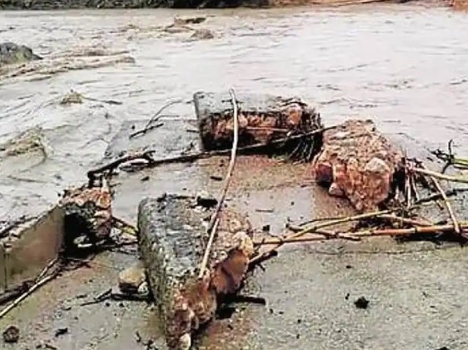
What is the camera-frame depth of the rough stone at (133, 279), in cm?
472.3
